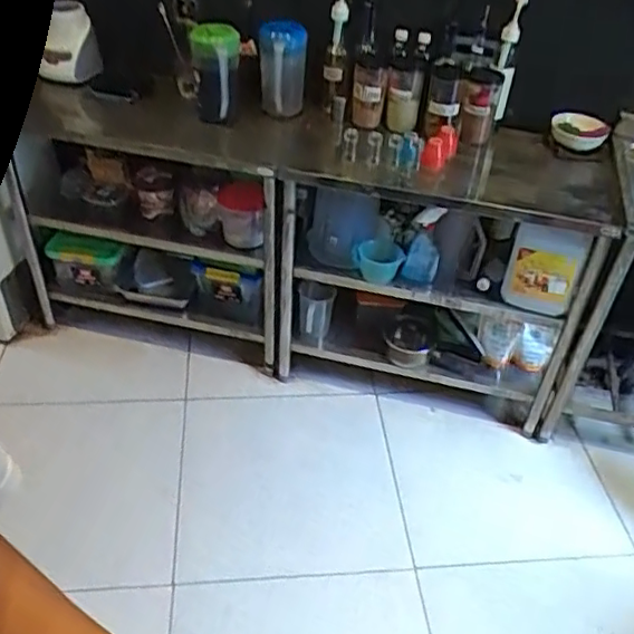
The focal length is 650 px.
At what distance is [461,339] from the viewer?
1919 mm

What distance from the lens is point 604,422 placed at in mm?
1952

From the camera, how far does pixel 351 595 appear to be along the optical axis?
1.66 meters

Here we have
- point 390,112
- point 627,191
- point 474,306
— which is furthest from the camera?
point 474,306

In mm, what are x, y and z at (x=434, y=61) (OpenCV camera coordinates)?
(275, -595, 1526)

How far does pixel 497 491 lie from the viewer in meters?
1.82

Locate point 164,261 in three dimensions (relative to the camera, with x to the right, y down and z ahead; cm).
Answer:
(-46.2, -16.8, 198.4)

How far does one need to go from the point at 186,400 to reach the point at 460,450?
83.3cm

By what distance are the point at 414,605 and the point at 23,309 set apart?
1.43m

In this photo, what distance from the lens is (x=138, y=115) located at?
1719 millimetres

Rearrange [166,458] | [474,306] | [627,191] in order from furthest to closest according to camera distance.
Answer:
[166,458], [474,306], [627,191]

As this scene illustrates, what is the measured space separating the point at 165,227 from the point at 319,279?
18.27 inches

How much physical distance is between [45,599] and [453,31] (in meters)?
1.44

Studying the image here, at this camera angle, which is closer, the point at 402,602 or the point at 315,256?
the point at 402,602

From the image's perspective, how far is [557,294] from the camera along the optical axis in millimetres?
1603

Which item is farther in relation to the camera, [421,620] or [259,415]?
[259,415]

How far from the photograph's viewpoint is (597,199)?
1.53 meters

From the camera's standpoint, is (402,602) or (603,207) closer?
(603,207)

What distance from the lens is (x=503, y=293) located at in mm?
1708

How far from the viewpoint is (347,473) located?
1877mm

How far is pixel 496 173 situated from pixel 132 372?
1.42 metres

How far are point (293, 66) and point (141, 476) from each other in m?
1.20

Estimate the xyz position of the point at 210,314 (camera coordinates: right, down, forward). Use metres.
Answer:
(-0.327, -0.009, 2.005)
